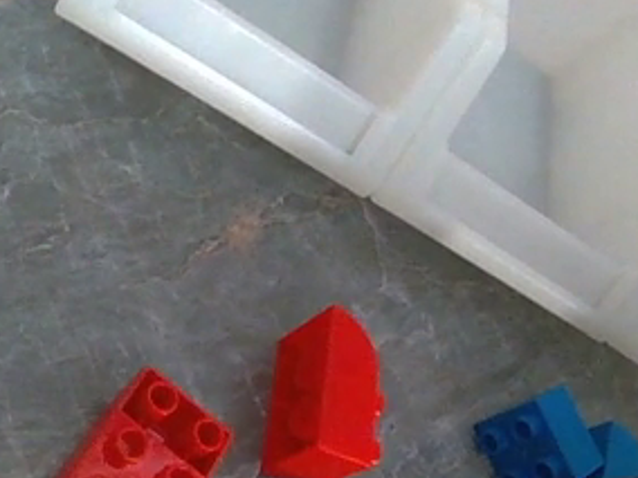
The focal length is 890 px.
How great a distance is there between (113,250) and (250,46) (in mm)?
78

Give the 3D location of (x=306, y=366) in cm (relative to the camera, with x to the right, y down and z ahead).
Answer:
(-0.4, 3.9, 26.9)

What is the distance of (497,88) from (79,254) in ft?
0.81

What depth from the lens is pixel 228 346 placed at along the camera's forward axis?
0.918 feet

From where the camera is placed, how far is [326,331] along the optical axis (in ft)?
0.88

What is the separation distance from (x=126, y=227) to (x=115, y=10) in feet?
0.22

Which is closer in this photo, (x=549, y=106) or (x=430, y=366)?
(x=430, y=366)

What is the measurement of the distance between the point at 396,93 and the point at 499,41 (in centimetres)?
3.8

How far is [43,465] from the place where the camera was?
0.750 ft

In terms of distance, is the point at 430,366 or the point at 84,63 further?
the point at 430,366

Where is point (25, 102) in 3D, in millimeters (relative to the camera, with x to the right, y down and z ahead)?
(-92, -43, 277)

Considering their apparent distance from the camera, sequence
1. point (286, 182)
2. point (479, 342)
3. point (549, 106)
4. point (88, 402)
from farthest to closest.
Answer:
point (549, 106), point (479, 342), point (286, 182), point (88, 402)

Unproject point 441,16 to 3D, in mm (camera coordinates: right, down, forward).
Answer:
(42, -76, 309)

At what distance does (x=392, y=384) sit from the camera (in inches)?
12.36

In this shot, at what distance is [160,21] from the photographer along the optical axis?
275 mm

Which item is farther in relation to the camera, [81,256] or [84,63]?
[84,63]

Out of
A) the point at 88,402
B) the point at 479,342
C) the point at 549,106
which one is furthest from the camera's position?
the point at 549,106

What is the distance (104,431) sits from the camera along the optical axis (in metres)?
0.22

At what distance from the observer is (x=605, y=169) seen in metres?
0.40

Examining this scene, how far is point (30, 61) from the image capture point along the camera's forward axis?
0.28 meters

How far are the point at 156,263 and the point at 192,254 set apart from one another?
0.01m

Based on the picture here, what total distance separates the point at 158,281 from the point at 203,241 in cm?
2.5

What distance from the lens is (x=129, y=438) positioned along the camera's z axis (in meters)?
0.23
